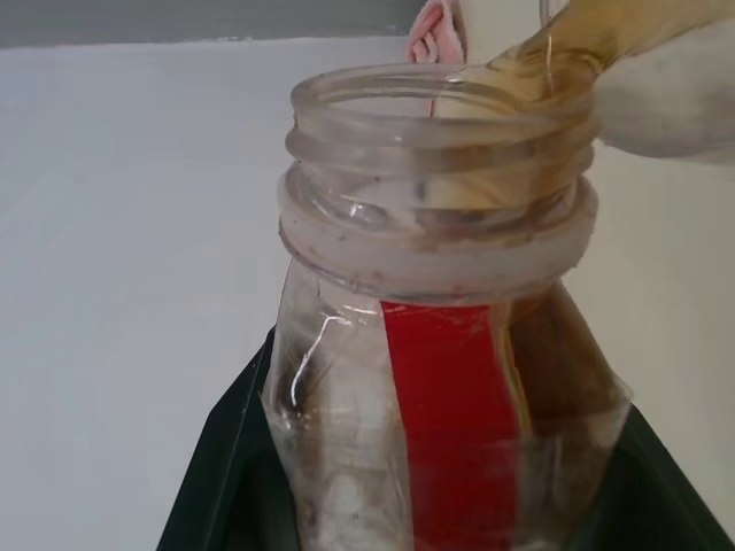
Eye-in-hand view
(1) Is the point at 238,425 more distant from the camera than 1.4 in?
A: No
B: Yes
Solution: B
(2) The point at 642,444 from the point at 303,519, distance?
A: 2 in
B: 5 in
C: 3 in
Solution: A
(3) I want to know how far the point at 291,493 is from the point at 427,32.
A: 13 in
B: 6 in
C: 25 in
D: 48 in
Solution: C
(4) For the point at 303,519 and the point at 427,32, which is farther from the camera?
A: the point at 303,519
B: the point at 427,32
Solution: B
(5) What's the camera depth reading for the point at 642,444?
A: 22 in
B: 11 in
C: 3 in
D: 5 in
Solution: C
